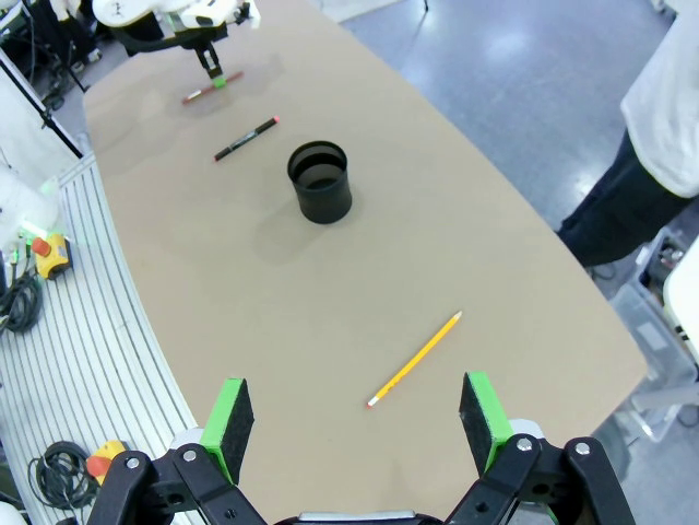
Tell me how far into the scene point (424, 306) sits, measured from the camera. Round it.
about 54 centimeters
Determine the additional camera distance of point (322, 279) over point (540, 451). Round it.
about 48 centimeters
what is distance between point (125, 494) and point (331, 73)
Round it.
about 77 centimeters
I'm wondering how far point (262, 195) is from point (158, 244). Round it.
about 19 centimeters
which is nearer, point (125, 494) or point (331, 73)
point (125, 494)
I want to know how far point (158, 244) is from the camera. Round it.
about 61 centimeters
Has point (262, 195) got more than 40 centimeters of space between it and the camera? Write 1 for yes and 0 for no.
1
